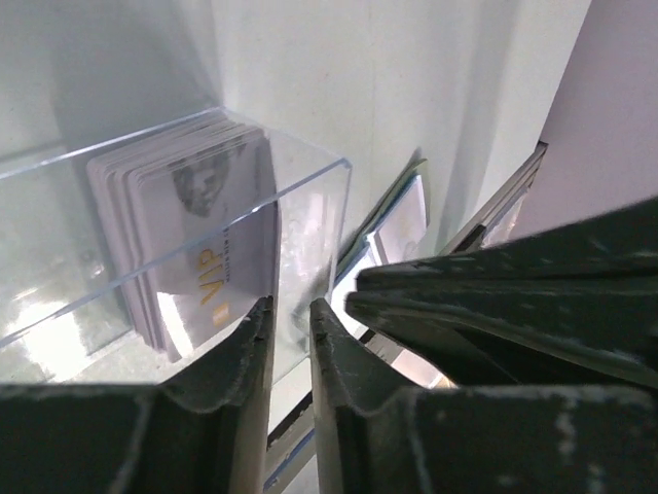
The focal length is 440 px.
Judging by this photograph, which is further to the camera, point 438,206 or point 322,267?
point 438,206

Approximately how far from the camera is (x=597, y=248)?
8.9cm

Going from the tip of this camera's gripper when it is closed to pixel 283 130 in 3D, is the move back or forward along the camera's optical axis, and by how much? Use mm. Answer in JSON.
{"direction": "forward", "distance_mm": 60}

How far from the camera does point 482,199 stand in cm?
58.0

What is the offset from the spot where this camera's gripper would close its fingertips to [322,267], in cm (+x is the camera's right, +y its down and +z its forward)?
(0.8, -0.5, 16.0)

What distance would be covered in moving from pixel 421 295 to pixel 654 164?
2.285 ft

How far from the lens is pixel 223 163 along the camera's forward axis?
5.92 inches

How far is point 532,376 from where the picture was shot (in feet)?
0.352

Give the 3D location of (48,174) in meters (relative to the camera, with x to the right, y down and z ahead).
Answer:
(-0.087, -0.023, 0.130)

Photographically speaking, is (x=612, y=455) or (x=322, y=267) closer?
(x=612, y=455)

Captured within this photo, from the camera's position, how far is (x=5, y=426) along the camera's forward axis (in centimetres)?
3.0

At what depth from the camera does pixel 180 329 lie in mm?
174

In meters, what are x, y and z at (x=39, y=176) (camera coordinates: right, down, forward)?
(-0.088, -0.022, 0.128)

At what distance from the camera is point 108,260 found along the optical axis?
0.534 feet

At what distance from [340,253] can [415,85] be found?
0.405ft

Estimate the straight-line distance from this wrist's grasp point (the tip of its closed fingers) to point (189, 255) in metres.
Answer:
0.042

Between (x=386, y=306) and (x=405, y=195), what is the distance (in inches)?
9.48

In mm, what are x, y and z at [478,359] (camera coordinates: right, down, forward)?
(39, 29, 118)

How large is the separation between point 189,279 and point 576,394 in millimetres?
146

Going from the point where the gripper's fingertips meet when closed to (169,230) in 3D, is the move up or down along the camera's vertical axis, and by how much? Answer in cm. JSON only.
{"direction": "up", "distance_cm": 2.5}

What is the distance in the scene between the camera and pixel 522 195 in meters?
0.745

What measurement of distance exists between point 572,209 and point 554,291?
76.8cm

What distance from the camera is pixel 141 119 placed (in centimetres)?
14.7

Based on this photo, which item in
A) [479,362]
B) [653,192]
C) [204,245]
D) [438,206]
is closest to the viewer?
[479,362]

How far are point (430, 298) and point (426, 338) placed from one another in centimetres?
1.9

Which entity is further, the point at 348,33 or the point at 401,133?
the point at 401,133

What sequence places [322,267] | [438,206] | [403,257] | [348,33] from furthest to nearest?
[438,206] → [403,257] → [322,267] → [348,33]
